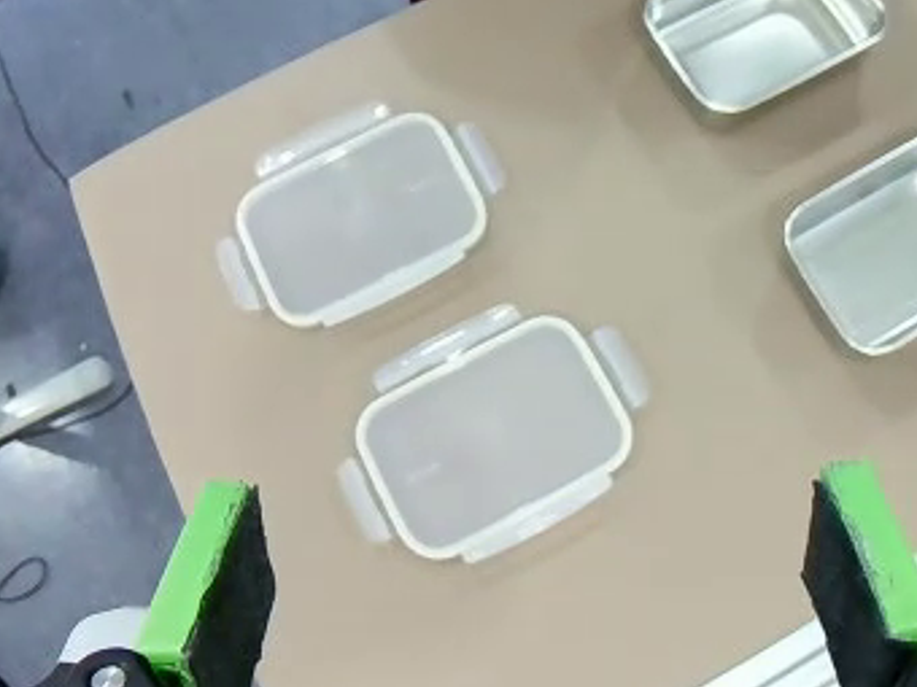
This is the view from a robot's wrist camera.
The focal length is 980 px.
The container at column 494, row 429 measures 6.5 in across.
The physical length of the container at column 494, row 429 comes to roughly 9.4 in.
